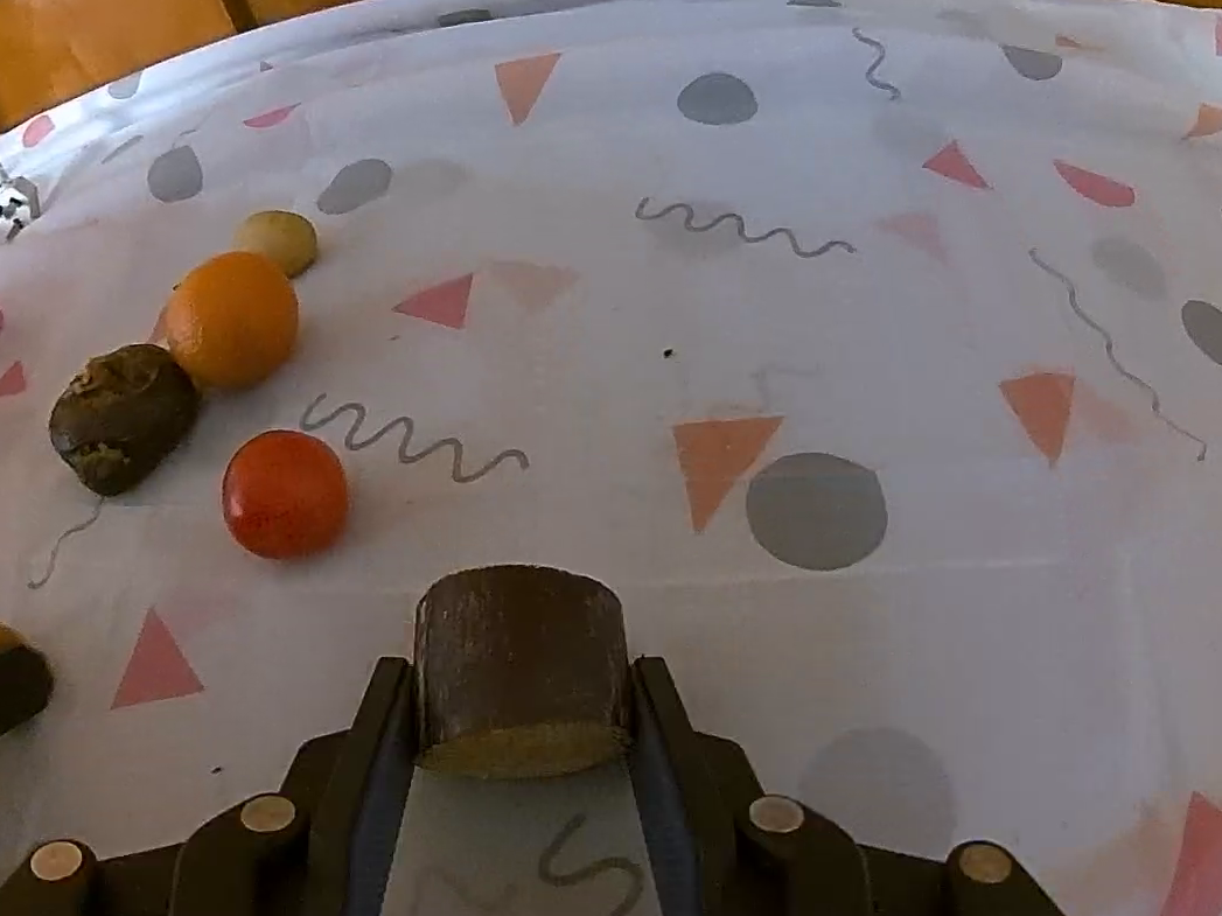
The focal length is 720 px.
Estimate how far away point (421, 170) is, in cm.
24.5
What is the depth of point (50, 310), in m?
0.252
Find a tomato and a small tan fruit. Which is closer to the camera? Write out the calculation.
Tomato: pixel (285, 484), depth ≈ 14.5 cm
Small tan fruit: pixel (285, 237), depth ≈ 21.6 cm
Depths: 14.5 < 21.6
Answer: tomato
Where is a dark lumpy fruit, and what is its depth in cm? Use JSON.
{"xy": [123, 415], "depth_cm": 17.1}
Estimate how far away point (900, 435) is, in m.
0.145
